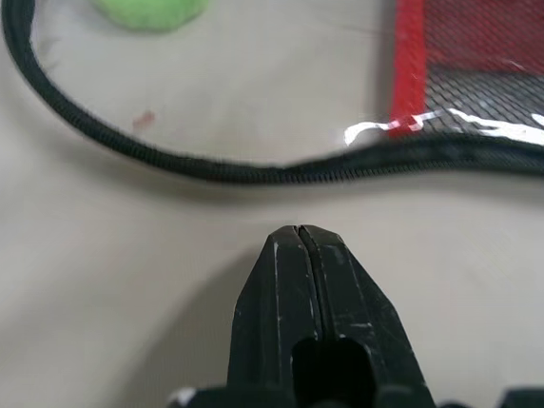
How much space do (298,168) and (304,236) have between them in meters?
0.025

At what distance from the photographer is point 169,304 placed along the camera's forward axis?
95mm

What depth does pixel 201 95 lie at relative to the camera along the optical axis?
12.7 cm

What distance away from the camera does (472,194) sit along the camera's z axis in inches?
4.29

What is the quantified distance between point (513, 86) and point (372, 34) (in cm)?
5.3

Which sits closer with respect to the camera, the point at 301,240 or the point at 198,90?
the point at 301,240

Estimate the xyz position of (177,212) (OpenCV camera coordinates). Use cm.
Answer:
(-2.7, 0.3, 10.6)

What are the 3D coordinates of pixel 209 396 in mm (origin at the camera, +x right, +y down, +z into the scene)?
(-9, 26, 50)

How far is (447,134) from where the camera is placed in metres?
0.108

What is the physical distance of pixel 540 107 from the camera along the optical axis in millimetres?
128

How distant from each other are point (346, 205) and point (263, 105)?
0.046m

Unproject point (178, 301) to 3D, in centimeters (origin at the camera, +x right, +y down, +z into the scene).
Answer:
(-2.4, 2.5, 9.5)

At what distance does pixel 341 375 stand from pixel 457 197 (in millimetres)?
72

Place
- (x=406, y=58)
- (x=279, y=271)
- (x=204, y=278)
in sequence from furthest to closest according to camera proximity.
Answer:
(x=406, y=58) → (x=204, y=278) → (x=279, y=271)

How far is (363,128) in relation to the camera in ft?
0.400

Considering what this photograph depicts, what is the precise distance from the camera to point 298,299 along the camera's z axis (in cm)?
6.5

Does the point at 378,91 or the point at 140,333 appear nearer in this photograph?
the point at 140,333

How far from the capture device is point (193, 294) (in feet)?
0.316

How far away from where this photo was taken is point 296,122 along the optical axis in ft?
0.402

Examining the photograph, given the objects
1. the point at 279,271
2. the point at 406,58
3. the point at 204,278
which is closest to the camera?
the point at 279,271

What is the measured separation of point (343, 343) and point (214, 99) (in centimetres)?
9.4

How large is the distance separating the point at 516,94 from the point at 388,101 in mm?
46
